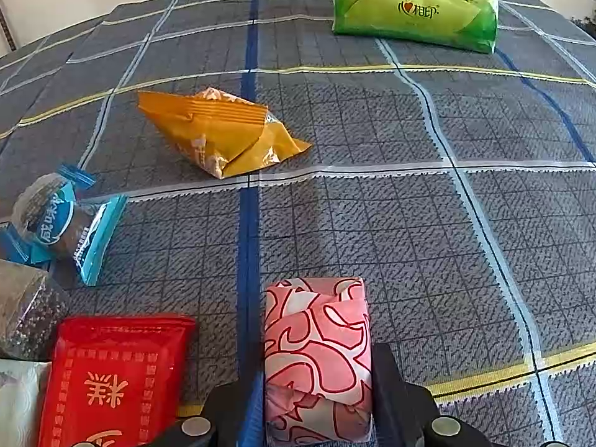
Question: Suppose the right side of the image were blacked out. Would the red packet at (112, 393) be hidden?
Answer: no

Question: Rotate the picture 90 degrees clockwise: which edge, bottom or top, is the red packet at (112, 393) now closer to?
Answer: top

